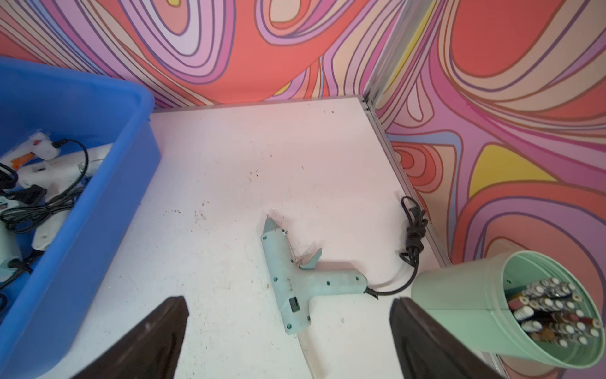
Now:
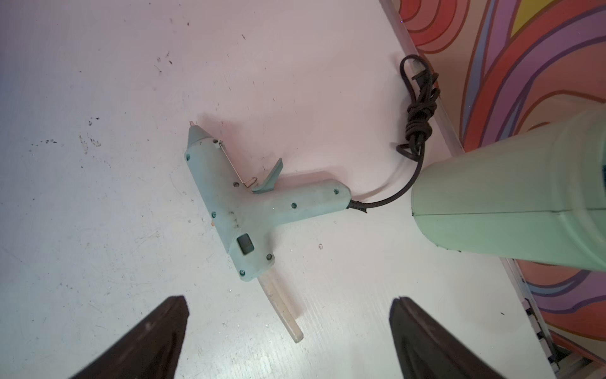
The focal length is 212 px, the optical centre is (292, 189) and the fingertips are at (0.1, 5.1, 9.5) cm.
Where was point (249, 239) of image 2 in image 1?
[296, 302]
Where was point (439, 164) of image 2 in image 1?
[430, 271]
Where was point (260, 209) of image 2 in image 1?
[306, 281]
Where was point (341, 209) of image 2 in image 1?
[359, 293]
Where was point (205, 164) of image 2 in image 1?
[275, 244]
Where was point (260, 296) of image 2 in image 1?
[295, 352]
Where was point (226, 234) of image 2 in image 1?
[282, 294]
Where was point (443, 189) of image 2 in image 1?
[432, 290]
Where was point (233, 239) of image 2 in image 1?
[287, 299]
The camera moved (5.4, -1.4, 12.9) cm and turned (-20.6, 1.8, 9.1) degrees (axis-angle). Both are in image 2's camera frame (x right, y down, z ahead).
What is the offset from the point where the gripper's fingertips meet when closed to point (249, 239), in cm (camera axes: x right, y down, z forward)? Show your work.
Match in image 1: (296, 302)
Lens distortion: small
Without the rotation = (296, 302) rotated by (20.6, -1.8, -9.1) degrees = (299, 216)
Disparity in x = 299 - 249 = 50 px
Pixels from centre = 299 - 292 = 7 px
Depth = (focal length · move right - pixels from centre · move ahead) / disparity = (212 · 5.4 - 7 · 12.9) / 50 = (1144.8 - 90.3) / 50 = 1054.5 / 50 = 21.1 cm
Right of the camera ≈ -4.3 cm
Down from the camera ≈ 4.7 cm
Offset = (right, down, depth) - fingertips = (-4.3, 4.7, 21.1) - (0.1, 5.1, 9.5) = (-4.4, -0.4, 11.6) cm
Is that point where the fingertips would close? no
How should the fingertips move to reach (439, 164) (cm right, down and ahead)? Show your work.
Match in image 1: (430, 271)
Lens distortion: small
Without the rotation = (430, 271) rotated by (20.6, -1.8, -9.1) degrees = (419, 170)
Disparity in x = 419 - 439 = -20 px
Pixels from centre = 419 - 292 = 127 px
Depth = (focal length · move right - pixels from centre · move ahead) / disparity = (212 · 5.4 - 127 · 12.9) / (-20) = (1144.8 - 1638.3) / (-20) = -493.5 / (-20) = 24.7 cm
Right of the camera ≈ 17.2 cm
Down from the camera ≈ -2.7 cm
Offset = (right, down, depth) - fingertips = (17.2, -2.7, 24.7) - (0.1, 5.1, 9.5) = (17.1, -7.8, 15.2) cm
Is that point where the fingertips would close? no
